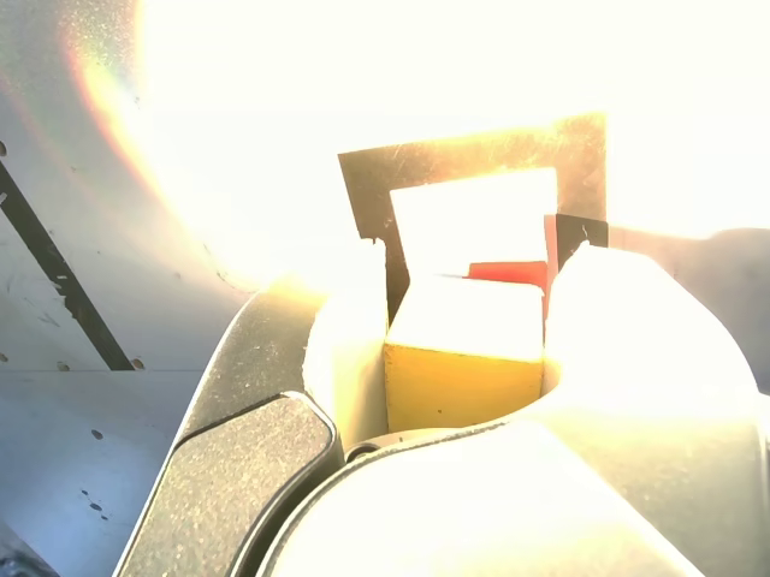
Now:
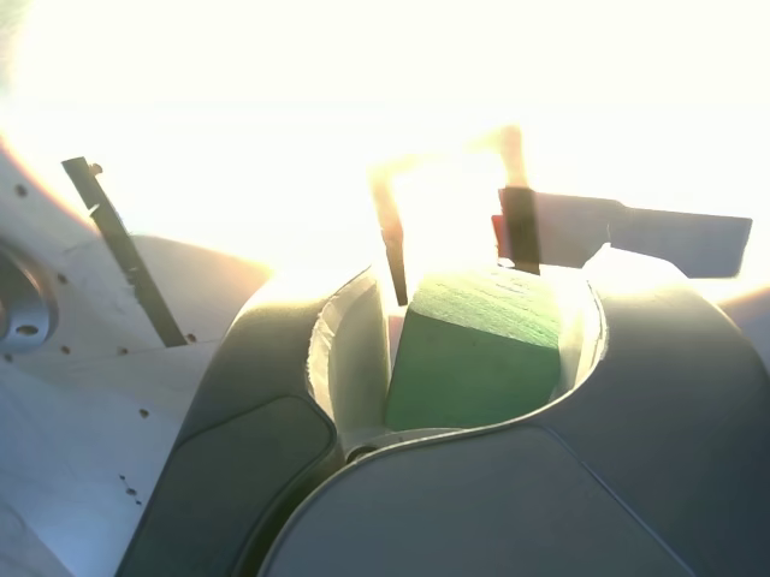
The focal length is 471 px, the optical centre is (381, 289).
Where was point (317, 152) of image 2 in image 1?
[277, 144]
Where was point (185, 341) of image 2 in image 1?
[132, 367]
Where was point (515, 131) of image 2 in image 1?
[583, 130]
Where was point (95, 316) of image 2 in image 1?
[27, 326]
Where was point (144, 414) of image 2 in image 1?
[97, 435]
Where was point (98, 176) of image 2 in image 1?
[3, 158]
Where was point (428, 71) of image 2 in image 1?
[447, 24]
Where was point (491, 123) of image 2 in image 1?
[545, 115]
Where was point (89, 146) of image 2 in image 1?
out of view
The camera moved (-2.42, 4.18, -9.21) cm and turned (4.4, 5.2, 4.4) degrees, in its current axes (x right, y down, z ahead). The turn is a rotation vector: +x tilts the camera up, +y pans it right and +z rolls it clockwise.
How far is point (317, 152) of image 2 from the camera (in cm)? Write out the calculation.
In image 1: (277, 144)
Lens distortion: small
Corrected for the turn = (277, 144) rotated by (-4.4, -5.2, -4.4) degrees = (224, 190)
Parallax in x = 224 - 317 = -93 px
Pixels from centre = 224 - 381 = -157 px
Depth = (focal length × move right - pixels from centre × move ahead) / parallax = (471 × (-2.42) - (-157) × (-9.21)) / (-93) = (-1139.82 - 1445.97) / (-93) = -2585.79 / (-93) = 27.8 cm
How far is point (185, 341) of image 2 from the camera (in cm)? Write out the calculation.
In image 1: (132, 367)
Lens distortion: small
Corrected for the turn = (132, 367) rotated by (-4.4, -5.2, -4.4) degrees = (78, 432)
Parallax in x = 78 - 185 = -107 px
Pixels from centre = 78 - 381 = -303 px
Depth = (focal length × move right - pixels from centre × move ahead) / parallax = (471 × (-2.42) - (-303) × (-9.21)) / (-107) = (-1139.82 - 2790.63) / (-107) = -3930.45 / (-107) = 36.7 cm
